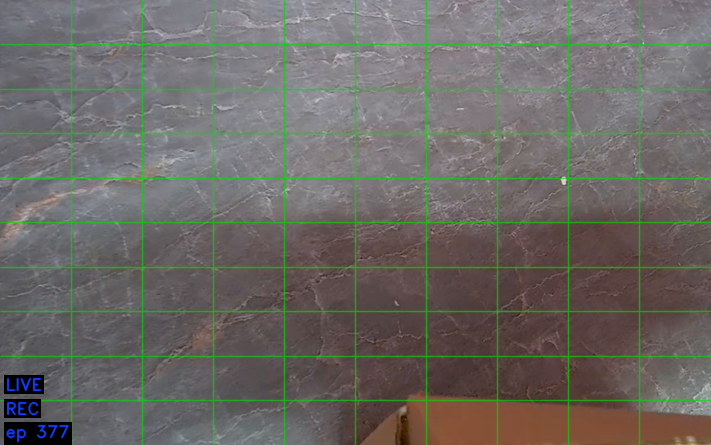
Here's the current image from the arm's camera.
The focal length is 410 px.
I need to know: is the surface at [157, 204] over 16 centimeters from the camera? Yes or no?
yes
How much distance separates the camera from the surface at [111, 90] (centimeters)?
29.5 centimeters
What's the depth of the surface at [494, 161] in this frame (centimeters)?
31.2 centimeters
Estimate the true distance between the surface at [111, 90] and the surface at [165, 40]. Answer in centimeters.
5.0 centimeters
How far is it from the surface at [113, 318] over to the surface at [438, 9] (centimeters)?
32.8 centimeters
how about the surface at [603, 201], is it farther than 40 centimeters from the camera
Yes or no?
no
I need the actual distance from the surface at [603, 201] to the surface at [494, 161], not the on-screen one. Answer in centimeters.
9.6 centimeters
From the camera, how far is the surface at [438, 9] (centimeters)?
37.1 centimeters
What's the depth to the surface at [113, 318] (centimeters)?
23.8 centimeters
